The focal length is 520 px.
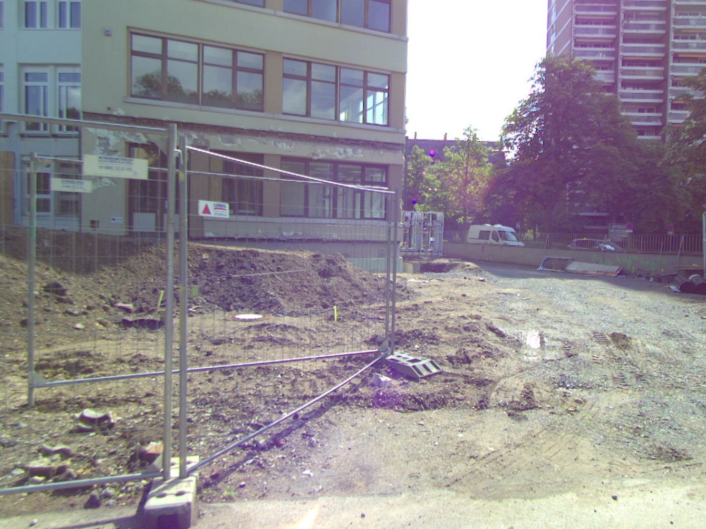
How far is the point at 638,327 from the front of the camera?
358 inches

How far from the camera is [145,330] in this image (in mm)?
7730

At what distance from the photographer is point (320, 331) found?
8168mm

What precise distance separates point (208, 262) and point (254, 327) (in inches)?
139

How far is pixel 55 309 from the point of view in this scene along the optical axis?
24.4 feet

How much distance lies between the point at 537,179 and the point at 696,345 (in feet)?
80.0

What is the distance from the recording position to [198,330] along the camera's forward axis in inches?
314

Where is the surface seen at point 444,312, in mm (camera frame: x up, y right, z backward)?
(-905, 1799, -10127)

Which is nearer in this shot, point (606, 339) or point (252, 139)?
point (606, 339)

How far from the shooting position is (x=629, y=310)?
11.5 m

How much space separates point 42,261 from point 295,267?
4735mm

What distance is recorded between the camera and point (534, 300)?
1295 cm

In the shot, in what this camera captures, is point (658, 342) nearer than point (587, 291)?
Yes

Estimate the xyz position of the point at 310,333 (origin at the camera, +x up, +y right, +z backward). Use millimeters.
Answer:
(-986, -617, -7834)

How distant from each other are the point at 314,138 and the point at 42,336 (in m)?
17.6

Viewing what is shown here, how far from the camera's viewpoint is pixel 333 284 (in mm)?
11926

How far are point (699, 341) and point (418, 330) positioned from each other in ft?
14.9

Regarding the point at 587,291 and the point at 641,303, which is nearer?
the point at 641,303

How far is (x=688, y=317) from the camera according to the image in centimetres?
1022

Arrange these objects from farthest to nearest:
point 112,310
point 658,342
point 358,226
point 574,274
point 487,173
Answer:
point 487,173
point 358,226
point 574,274
point 112,310
point 658,342

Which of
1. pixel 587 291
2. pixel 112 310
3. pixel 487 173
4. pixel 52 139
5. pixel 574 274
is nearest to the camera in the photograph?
pixel 112 310

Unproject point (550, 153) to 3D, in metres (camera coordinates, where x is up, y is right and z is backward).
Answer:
(6.48, 12.05, -30.89)

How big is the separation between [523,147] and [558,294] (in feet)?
67.0
